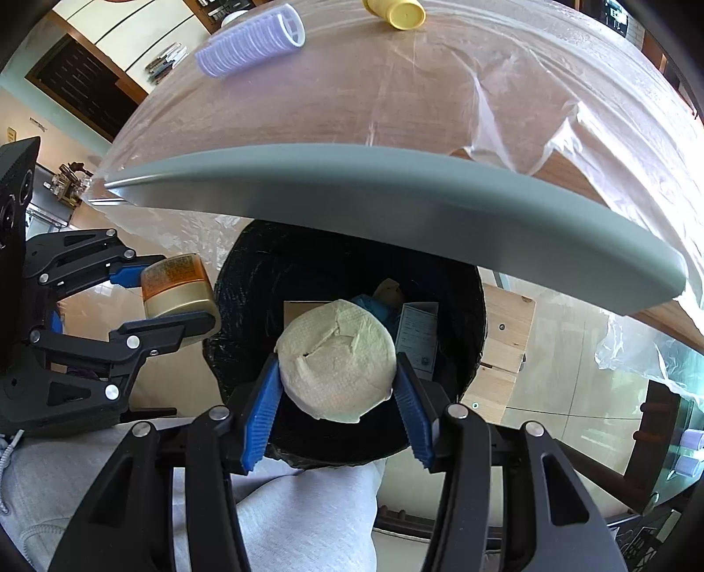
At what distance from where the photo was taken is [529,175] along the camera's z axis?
0.204 feet

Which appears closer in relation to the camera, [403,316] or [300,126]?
[300,126]

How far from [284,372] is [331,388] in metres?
0.019

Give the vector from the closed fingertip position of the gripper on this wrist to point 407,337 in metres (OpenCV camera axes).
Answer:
(0.063, 0.002, 0.119)

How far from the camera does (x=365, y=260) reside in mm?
319

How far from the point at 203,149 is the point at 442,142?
118mm

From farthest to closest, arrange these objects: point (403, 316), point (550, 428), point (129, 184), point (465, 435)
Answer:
point (550, 428) → point (403, 316) → point (129, 184) → point (465, 435)

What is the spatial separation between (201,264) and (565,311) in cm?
105.8

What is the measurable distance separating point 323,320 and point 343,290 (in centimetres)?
22.4

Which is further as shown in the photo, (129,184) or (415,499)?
(415,499)

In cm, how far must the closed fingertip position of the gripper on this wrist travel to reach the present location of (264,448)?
6.0

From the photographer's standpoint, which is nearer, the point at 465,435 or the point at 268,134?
the point at 465,435

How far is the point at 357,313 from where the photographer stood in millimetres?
113

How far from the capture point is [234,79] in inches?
5.32

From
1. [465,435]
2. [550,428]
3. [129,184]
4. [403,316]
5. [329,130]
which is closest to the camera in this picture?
[465,435]

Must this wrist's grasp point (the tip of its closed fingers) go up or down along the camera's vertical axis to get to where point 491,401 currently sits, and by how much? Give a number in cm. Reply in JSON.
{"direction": "down", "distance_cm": 12.3}

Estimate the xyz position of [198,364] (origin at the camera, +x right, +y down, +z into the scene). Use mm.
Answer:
(-623, 300, 1056)

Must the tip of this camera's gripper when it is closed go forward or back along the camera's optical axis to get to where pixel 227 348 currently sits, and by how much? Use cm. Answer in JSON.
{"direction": "forward", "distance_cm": 9.7}

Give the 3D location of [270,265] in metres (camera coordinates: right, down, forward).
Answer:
(-0.070, -0.032, 0.266)

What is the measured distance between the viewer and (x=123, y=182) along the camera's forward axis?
0.113 m

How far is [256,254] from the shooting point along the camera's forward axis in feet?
0.812

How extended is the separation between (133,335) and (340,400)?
0.099m

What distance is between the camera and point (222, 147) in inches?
4.36

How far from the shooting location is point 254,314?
26.2cm

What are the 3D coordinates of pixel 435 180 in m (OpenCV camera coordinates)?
(0.021, -0.026, 0.054)

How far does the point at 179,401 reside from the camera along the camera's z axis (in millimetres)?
1053

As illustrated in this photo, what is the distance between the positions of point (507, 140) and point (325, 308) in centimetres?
9.8
